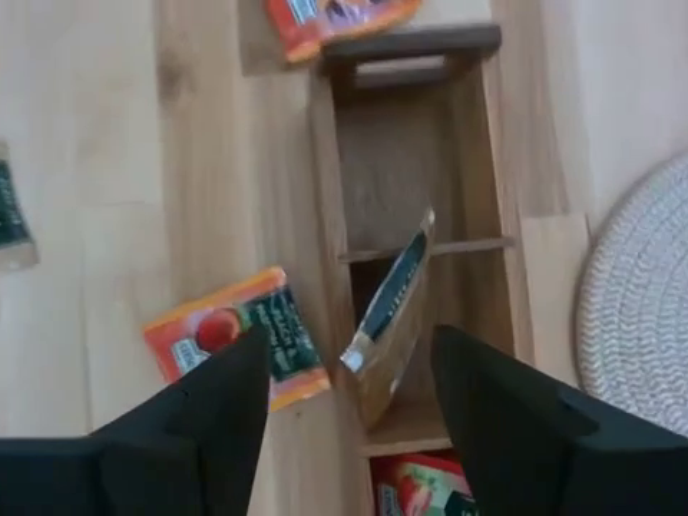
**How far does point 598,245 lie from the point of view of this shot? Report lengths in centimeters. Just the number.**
24.0

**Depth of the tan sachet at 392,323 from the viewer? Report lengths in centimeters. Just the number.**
15.2

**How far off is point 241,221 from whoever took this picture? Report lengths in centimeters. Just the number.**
22.8

